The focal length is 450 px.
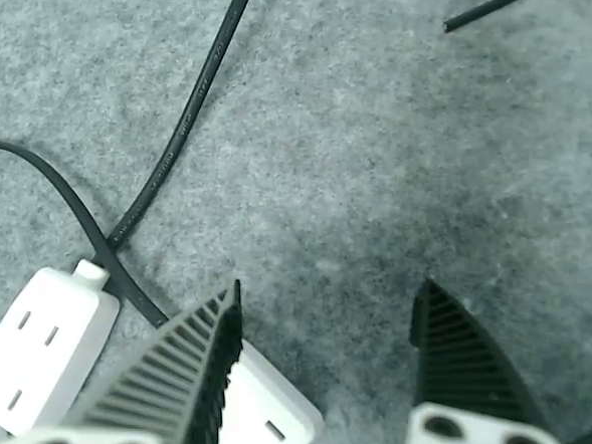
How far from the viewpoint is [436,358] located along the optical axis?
9.9 cm

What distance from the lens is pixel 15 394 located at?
143 millimetres

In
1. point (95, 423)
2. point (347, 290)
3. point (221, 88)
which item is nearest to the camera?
point (95, 423)

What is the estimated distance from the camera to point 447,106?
0.161 m

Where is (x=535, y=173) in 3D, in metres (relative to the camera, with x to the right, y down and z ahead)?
(0.079, -0.016, 0.152)

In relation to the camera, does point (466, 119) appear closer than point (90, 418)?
No

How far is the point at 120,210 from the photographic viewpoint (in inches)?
6.84

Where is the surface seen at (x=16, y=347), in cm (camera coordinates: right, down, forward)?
(-9.2, 4.1, 14.7)

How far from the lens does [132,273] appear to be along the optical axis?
168 mm

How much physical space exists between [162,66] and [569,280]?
0.546 feet

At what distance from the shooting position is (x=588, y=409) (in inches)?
5.34

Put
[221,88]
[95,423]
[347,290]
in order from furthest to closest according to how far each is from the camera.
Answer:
1. [221,88]
2. [347,290]
3. [95,423]

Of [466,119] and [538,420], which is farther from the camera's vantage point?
[466,119]

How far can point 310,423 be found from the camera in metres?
0.130

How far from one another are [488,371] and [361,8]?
13.9 centimetres

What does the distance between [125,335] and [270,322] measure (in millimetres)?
54

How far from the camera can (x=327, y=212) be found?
0.161 metres

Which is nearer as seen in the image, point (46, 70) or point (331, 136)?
point (331, 136)

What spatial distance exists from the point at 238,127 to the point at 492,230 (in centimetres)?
9.7

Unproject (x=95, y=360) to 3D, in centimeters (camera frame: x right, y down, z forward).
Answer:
(-7.2, 5.0, 16.3)

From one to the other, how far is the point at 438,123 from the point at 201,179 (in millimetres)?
89

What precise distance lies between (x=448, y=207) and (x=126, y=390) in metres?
0.115

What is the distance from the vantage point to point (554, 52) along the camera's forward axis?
0.159 meters
